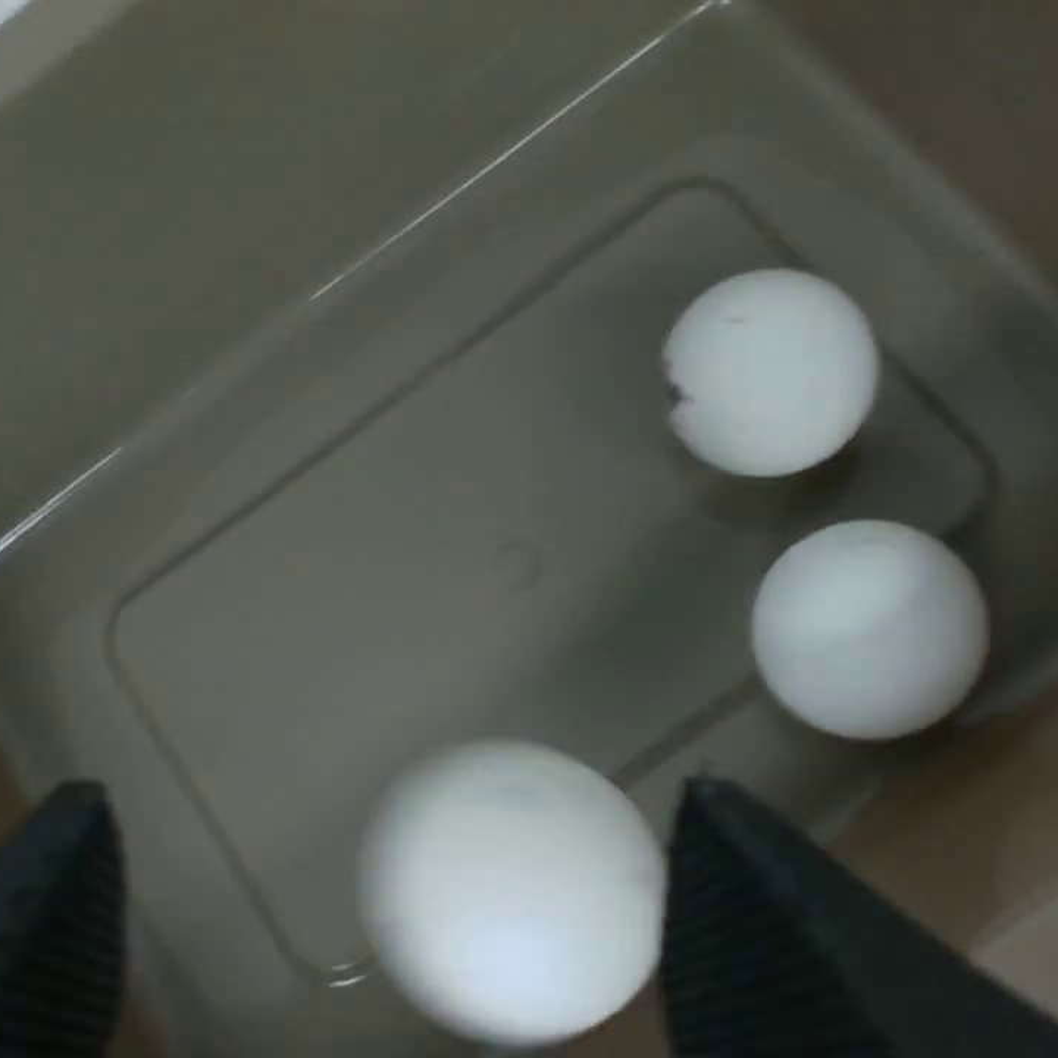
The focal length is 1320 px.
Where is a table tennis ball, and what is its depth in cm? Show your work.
Location: (770, 350)
Opposite edges: (672, 385), (878, 359)
Span in the image = √((878 - 672)² + (385 - 359)²) = 208 px
True span ≈ 4.0 cm
Depth = focal length · true span / span in the image = 1320 · 4.0 / 208 = 25.4 cm
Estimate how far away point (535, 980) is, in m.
0.226
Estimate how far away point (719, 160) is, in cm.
30.6
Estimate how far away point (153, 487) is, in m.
0.318
